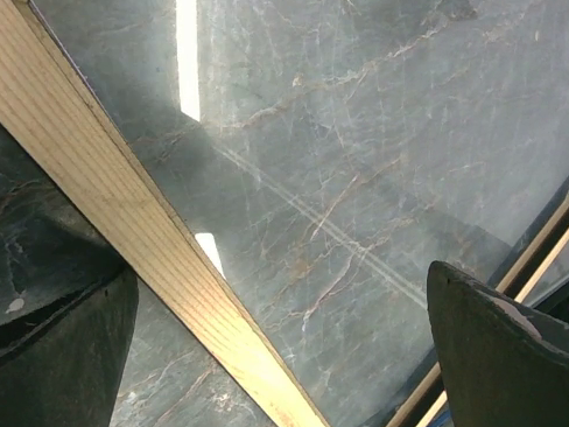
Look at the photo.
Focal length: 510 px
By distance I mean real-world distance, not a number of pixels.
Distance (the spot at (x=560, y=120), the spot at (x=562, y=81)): 3.1 cm
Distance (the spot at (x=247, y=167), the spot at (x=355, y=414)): 19.2 cm
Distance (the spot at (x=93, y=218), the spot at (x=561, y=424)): 11.4 cm
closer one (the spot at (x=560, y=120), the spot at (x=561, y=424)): The spot at (x=561, y=424)
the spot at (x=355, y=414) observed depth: 29.5 cm
